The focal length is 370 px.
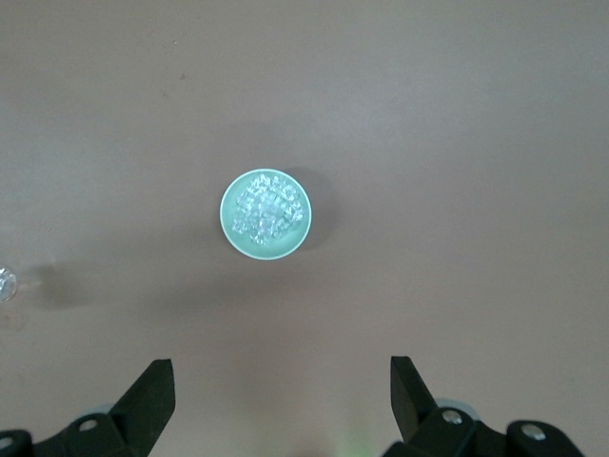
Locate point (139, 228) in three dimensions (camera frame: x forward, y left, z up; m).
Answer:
(0.599, 0.273, 0.003)

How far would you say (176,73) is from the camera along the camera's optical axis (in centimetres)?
55.3

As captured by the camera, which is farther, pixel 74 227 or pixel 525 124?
pixel 74 227

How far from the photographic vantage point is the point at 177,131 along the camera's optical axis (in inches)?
22.41

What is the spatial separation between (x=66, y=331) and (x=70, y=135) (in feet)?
1.10

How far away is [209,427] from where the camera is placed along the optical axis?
667 millimetres

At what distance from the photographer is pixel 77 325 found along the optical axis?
0.63 m

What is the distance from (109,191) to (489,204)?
607mm

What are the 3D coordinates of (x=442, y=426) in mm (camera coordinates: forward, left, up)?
(100, -37, -54)

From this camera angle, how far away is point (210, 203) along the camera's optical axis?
23.19 inches

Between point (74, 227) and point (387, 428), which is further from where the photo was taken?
point (387, 428)

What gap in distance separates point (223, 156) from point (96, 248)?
265 mm

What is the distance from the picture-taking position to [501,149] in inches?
22.22

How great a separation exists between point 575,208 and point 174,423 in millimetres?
777

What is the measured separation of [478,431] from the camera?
0.10 m

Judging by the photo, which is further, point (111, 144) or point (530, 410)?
point (530, 410)

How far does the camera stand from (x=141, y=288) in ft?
2.03

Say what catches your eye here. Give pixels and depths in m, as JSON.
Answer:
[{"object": "bowl", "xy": [267, 213], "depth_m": 0.560}]
